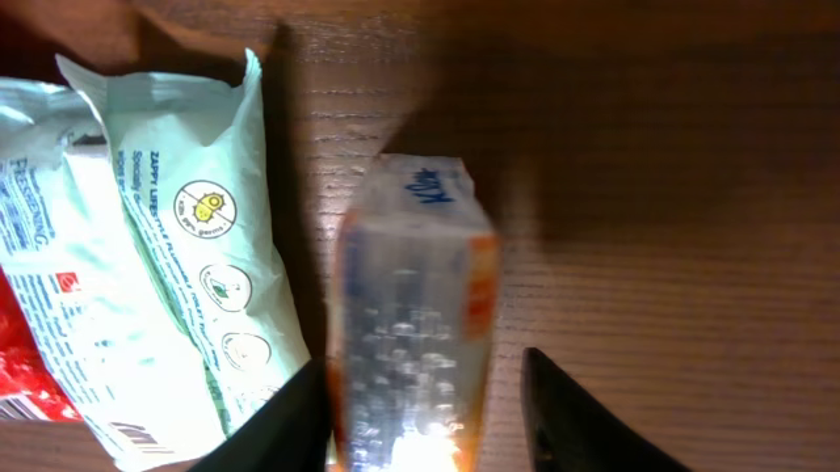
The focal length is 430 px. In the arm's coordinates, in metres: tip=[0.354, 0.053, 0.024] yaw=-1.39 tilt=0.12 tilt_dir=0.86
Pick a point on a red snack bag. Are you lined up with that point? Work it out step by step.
Red snack bag: pixel (33, 399)
Where the gripper would land: (415, 390)
Error right in the image ≈ -0.115 m
Error up in the image ≈ -0.025 m
Image right, in the arm's axes = (cos(yaw), sin(yaw)) = (cos(-1.39), sin(-1.39)) = (0.180, -0.984)
Image up, in the arm's axes = (-sin(yaw), cos(yaw)) = (0.984, 0.180)
Move = error right · image right + error up · image up = -0.115 · (0.180, -0.984) + (-0.025) · (0.984, 0.180) = (-0.045, 0.109) m
New position = tip + move = (0.354, 0.053) + (-0.045, 0.109) = (0.309, 0.162) m
Length of the move = √((-0.045)² + 0.109²) = 0.118 m
Lined up (within 0.02 m)? 0.118 ≥ 0.02, so no
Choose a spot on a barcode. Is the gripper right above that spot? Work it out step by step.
Barcode: pixel (147, 445)
Where the gripper would land: (415, 390)
Error right in the image ≈ -0.082 m
Error up in the image ≈ -0.039 m
Image right, in the arm's axes = (cos(yaw), sin(yaw)) = (cos(-1.39), sin(-1.39)) = (0.180, -0.984)
Image up, in the arm's axes = (-sin(yaw), cos(yaw)) = (0.984, 0.180)
Move = error right · image right + error up · image up = -0.082 · (0.180, -0.984) + (-0.039) · (0.984, 0.180) = (-0.053, 0.074) m
New position = tip + move = (0.354, 0.053) + (-0.053, 0.074) = (0.301, 0.127) m
Length of the move = √((-0.053)² + 0.074²) = 0.091 m
Lined up (within 0.02 m)? 0.091 ≥ 0.02, so no
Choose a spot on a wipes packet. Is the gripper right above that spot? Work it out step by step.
Wipes packet: pixel (181, 122)
Where the gripper would land: (415, 390)
Error right in the image ≈ -0.053 m
Error up in the image ≈ 0.056 m
Image right, in the arm's axes = (cos(yaw), sin(yaw)) = (cos(-1.39), sin(-1.39)) = (0.180, -0.984)
Image up, in the arm's axes = (-sin(yaw), cos(yaw)) = (0.984, 0.180)
Move = error right · image right + error up · image up = -0.053 · (0.180, -0.984) + 0.056 · (0.984, 0.180) = (0.046, 0.062) m
New position = tip + move = (0.354, 0.053) + (0.046, 0.062) = (0.400, 0.115) m
Length of the move = √(0.046² + 0.062²) = 0.077 m
Lined up (within 0.02 m)? 0.077 ≥ 0.02, so no
